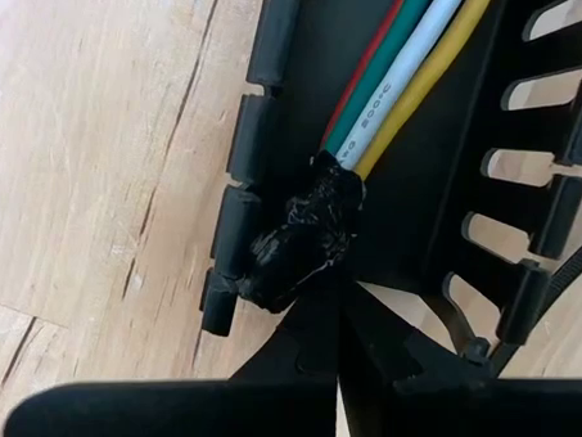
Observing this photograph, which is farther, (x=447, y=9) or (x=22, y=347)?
(x=22, y=347)

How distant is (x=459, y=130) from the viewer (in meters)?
0.099

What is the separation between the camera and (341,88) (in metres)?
0.098

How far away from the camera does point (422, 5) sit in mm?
89

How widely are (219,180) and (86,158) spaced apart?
0.034m

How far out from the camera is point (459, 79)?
0.318 ft

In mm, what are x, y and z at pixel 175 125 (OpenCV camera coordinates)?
(-29, -23, 104)

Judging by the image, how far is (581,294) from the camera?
113 mm

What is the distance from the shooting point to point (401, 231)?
10.4 centimetres

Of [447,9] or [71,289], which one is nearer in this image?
[447,9]

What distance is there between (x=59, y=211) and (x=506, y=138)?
109mm

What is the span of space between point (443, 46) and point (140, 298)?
97 mm

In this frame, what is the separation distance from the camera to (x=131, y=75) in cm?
10.2

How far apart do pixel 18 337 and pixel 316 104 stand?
102mm

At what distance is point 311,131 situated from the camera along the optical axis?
3.90 inches

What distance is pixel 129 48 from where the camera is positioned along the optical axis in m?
0.101

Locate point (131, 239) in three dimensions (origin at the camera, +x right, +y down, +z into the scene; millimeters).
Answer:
(-42, 6, 110)

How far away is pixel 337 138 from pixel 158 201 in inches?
1.92

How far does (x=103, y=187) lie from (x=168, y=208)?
0.017 meters

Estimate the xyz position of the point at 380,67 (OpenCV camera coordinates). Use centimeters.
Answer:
(2.0, -3.3, 9.0)

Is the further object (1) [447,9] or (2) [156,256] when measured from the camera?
(2) [156,256]
